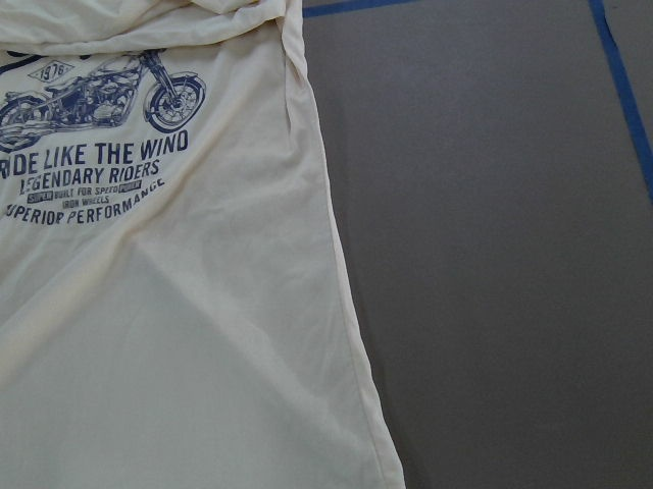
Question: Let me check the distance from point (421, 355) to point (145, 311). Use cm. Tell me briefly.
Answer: The distance separating point (421, 355) and point (145, 311) is roughly 18.0 cm.

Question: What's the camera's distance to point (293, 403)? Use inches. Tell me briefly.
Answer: Point (293, 403) lies at roughly 11.1 in from the camera.

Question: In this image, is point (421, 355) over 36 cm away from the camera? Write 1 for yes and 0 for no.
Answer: 0

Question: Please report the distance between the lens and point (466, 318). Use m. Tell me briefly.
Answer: The distance between the lens and point (466, 318) is 0.289 m.

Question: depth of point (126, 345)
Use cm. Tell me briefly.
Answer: The estimated depth of point (126, 345) from the camera is 30.5 cm.

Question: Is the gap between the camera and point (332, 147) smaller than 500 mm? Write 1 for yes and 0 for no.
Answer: 1

